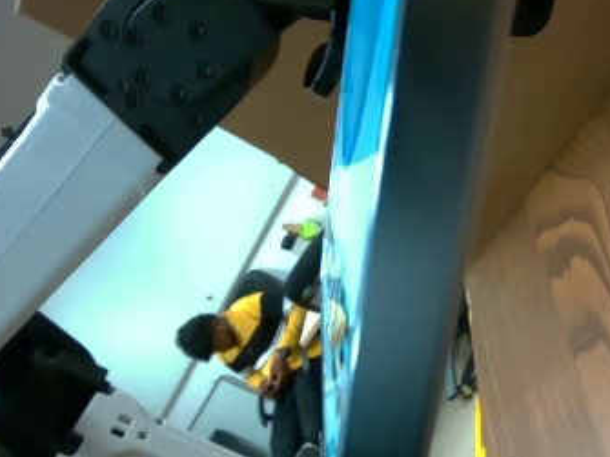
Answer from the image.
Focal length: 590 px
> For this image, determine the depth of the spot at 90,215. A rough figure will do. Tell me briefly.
0.27 m, roughly.
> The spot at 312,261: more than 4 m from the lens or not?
no
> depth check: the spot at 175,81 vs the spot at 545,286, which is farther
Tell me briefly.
The spot at 545,286, I'd say.
